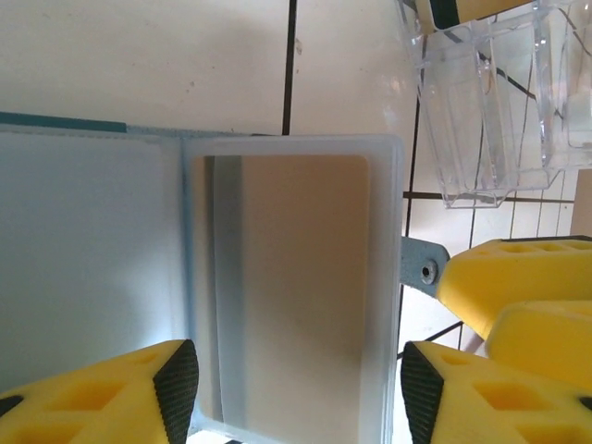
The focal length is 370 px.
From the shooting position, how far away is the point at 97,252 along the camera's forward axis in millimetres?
101

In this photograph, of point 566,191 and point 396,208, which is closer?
point 396,208

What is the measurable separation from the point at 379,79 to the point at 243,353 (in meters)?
0.143

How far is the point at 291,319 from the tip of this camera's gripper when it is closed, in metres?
0.010

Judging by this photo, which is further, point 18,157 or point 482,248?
point 482,248

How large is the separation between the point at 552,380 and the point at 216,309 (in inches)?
3.46

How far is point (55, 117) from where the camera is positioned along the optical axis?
0.090m

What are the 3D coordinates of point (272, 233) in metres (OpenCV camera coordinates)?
(-0.006, 0.003, 0.099)

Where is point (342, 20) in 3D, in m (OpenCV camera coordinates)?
(0.021, -0.088, 0.157)

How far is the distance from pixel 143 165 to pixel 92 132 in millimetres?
16

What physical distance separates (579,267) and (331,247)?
8.8 cm

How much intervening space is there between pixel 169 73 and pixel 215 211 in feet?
0.142

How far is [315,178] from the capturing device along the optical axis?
88mm

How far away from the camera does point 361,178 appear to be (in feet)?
0.272

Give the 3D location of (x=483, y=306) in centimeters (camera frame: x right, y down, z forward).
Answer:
(6.2, 2.7, 11.9)

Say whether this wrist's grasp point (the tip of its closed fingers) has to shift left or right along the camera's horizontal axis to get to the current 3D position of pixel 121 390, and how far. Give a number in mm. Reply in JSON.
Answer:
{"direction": "left", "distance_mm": 34}

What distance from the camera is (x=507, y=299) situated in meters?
0.118

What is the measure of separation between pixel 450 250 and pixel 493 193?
0.080 m

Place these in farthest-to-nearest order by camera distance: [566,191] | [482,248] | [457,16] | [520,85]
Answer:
[566,191]
[520,85]
[457,16]
[482,248]

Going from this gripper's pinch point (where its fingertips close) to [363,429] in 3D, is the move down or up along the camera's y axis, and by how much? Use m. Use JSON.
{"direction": "down", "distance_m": 0.018}

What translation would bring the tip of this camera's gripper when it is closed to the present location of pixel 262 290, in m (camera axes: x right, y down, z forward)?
(-0.010, -0.015, 0.010)

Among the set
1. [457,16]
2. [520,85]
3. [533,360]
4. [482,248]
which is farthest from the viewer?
[520,85]

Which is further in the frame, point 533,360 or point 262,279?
point 262,279

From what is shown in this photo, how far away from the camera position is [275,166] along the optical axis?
9.5 cm

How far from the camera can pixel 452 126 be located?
0.237 meters

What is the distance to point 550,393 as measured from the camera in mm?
65

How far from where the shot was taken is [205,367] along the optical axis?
0.383ft
